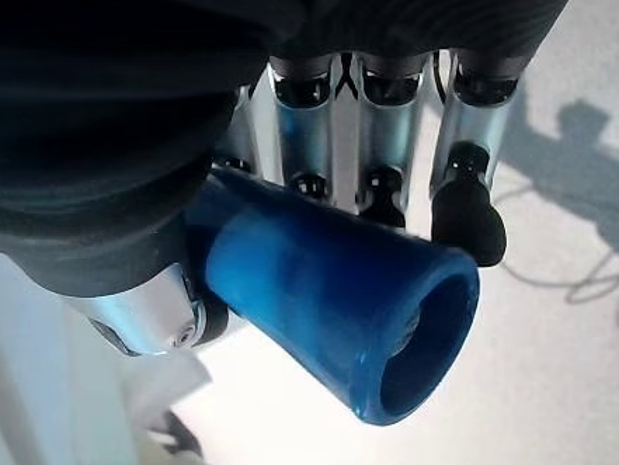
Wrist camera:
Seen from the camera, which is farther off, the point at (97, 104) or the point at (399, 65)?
point at (399, 65)
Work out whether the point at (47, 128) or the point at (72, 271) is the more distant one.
point at (72, 271)
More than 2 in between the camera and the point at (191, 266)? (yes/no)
yes
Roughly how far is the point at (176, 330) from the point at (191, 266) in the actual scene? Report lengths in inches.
0.7
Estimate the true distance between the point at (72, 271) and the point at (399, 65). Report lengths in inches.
3.6
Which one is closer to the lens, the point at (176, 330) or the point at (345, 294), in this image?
point at (345, 294)
